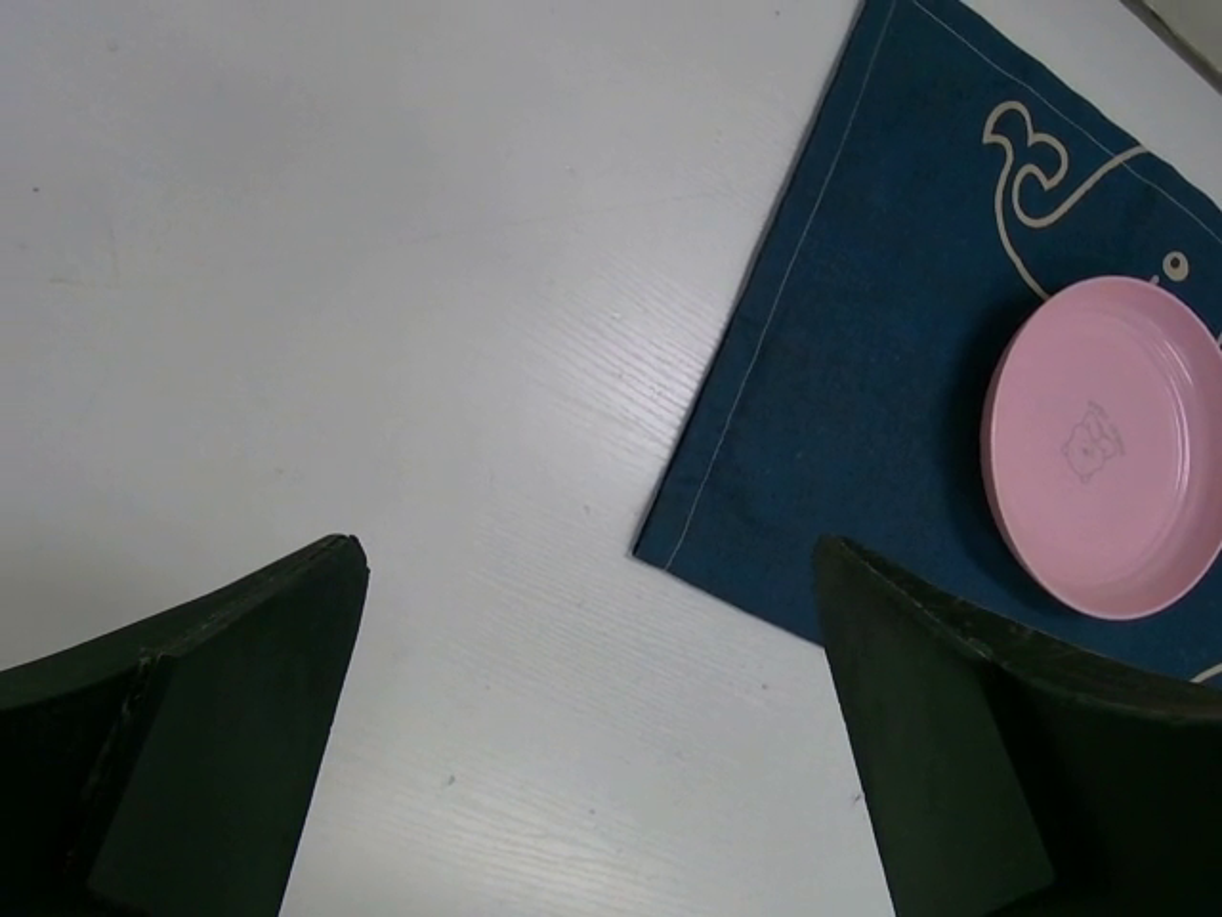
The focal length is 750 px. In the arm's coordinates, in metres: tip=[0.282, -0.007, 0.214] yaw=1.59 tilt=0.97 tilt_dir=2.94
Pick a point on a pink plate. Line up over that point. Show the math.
Pink plate: at (1100, 440)
Where the gripper would land: (471, 523)
Error right in the image ≈ 0.378 m
Error up in the image ≈ 0.044 m
Image right, in the arm's axes = (cos(yaw), sin(yaw)) = (cos(1.59), sin(1.59)) = (-0.019, 1.000)
Image up, in the arm's axes = (-sin(yaw), cos(yaw)) = (-1.000, -0.019)
Move = error right * image right + error up * image up = 0.378 * (-0.019, 1.000) + 0.044 * (-1.000, -0.019) = (-0.051, 0.377) m
Goal = tip + move = (0.282, -0.007) + (-0.051, 0.377) = (0.231, 0.370) m
Length of the move = sqrt((-0.051)^2 + 0.377^2) = 0.380 m
Lined up already (within 0.02 m)? 0.380 >= 0.02, so no
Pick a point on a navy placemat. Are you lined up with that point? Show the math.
Navy placemat: at (905, 258)
Where the gripper would land: (471, 523)
Error right in the image ≈ 0.238 m
Error up in the image ≈ 0.142 m
Image right, in the arm's axes = (cos(yaw), sin(yaw)) = (cos(1.59), sin(1.59)) = (-0.019, 1.000)
Image up, in the arm's axes = (-sin(yaw), cos(yaw)) = (-1.000, -0.019)
Move = error right * image right + error up * image up = 0.238 * (-0.019, 1.000) + 0.142 * (-1.000, -0.019) = (-0.147, 0.235) m
Goal = tip + move = (0.282, -0.007) + (-0.147, 0.235) = (0.135, 0.228) m
Length of the move = sqrt((-0.147)^2 + 0.235^2) = 0.277 m
Lined up (within 0.02 m)? 0.277 >= 0.02, so no
